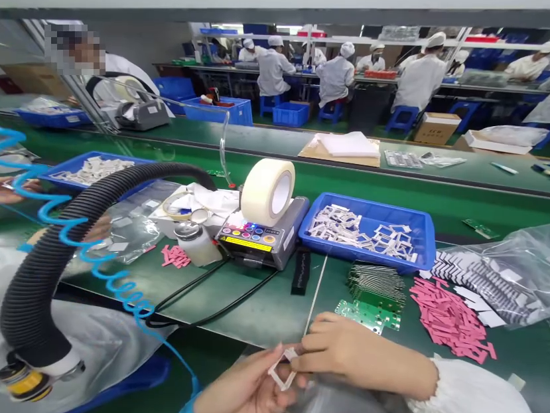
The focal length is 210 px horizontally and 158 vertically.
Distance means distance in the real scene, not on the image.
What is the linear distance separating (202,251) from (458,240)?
904 mm

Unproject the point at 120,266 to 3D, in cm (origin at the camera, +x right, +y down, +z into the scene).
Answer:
(-31.9, 16.5, 44.4)

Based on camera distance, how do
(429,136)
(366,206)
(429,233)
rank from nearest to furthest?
(429,233), (366,206), (429,136)

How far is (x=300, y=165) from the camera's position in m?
0.698

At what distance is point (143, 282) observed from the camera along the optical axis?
16.22 inches

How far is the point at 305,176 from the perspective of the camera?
0.700 metres

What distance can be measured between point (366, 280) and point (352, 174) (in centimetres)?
46.7

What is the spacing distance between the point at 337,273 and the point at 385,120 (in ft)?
12.635

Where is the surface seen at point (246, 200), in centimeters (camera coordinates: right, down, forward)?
(-3.6, -1.0, 26.9)

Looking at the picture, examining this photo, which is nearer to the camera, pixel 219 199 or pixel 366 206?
pixel 219 199

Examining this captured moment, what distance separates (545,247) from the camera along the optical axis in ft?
1.166

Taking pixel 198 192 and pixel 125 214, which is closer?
pixel 198 192

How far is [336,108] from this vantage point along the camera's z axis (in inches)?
130.11

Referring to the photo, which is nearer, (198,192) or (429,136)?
(198,192)

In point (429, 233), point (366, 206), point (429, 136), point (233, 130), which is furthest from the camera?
point (429, 136)

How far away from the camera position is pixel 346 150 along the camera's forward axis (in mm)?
834

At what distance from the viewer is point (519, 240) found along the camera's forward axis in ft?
1.238

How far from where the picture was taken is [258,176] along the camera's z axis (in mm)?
267

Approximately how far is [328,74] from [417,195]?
3178 mm

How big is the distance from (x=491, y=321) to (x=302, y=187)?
583 millimetres

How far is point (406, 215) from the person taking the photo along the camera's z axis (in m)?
0.465

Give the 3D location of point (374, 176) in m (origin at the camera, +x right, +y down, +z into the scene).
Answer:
(0.335, -0.132, 0.681)

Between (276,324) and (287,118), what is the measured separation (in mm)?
3434
